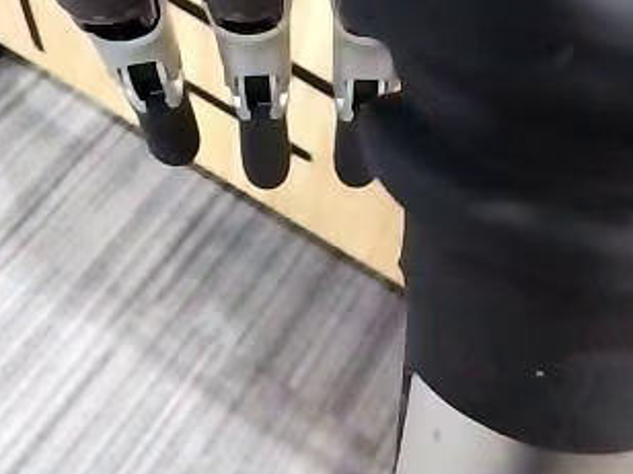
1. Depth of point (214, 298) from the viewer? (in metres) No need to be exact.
0.68 metres
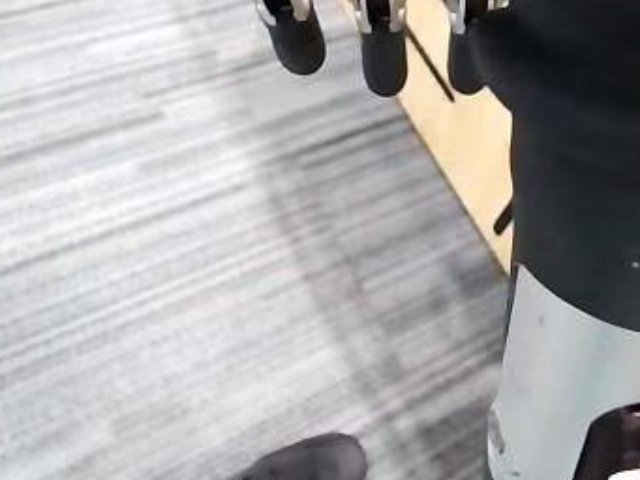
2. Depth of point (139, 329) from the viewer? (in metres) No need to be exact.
0.65 metres
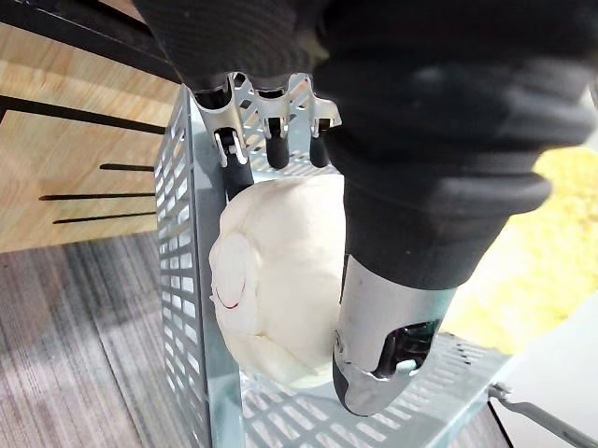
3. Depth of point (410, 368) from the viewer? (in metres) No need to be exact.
0.08 metres
